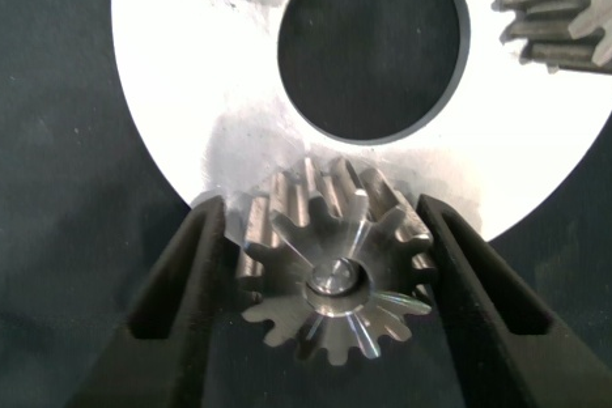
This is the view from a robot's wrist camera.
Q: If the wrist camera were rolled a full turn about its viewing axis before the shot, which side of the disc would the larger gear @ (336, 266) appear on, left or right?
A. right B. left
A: B. left
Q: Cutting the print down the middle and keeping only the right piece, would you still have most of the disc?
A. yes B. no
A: A. yes
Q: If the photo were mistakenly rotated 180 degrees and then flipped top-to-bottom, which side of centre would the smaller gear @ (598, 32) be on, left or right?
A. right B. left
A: B. left
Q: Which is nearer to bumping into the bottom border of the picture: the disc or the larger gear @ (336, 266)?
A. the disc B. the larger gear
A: B. the larger gear
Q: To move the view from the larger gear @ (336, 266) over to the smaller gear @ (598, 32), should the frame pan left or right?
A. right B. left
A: A. right
